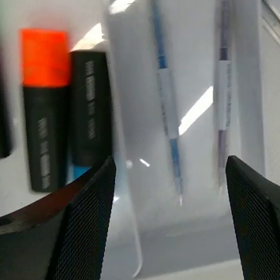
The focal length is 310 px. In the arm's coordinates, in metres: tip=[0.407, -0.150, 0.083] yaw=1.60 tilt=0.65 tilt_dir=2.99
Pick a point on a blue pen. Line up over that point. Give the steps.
Blue pen: pixel (164, 91)
Going straight down, the gripper lands at: (158, 121)
Error right in the picture ≈ 0.005 m
Error up in the picture ≈ 0.021 m
Picture right, in the arm's axes = (cos(yaw), sin(yaw)) = (cos(1.60), sin(1.60)) = (-0.029, 1.000)
Picture up, in the arm's axes = (-sin(yaw), cos(yaw)) = (-1.000, -0.029)
Move = error right · picture right + error up · picture up = 0.005 · (-0.029, 1.000) + 0.021 · (-1.000, -0.029) = (-0.021, 0.004) m
Target = tip + move = (0.407, -0.150) + (-0.021, 0.004) = (0.386, -0.146) m
Distance to move = √((-0.021)² + 0.004²) = 0.021 m
Lined up already (within 0.02 m)? 0.021 ≥ 0.02, so no
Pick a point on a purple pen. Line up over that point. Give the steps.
Purple pen: pixel (221, 75)
Going straight down, the gripper lands at: (158, 121)
Error right in the picture ≈ 0.045 m
Error up in the picture ≈ 0.032 m
Picture right, in the arm's axes = (cos(yaw), sin(yaw)) = (cos(1.60), sin(1.60)) = (-0.029, 1.000)
Picture up, in the arm's axes = (-sin(yaw), cos(yaw)) = (-1.000, -0.029)
Move = error right · picture right + error up · picture up = 0.045 · (-0.029, 1.000) + 0.032 · (-1.000, -0.029) = (-0.033, 0.044) m
Target = tip + move = (0.407, -0.150) + (-0.033, 0.044) = (0.374, -0.106) m
Distance to move = √((-0.033)² + 0.044²) = 0.055 m
Lined up already (within 0.02 m)? 0.055 ≥ 0.02, so no
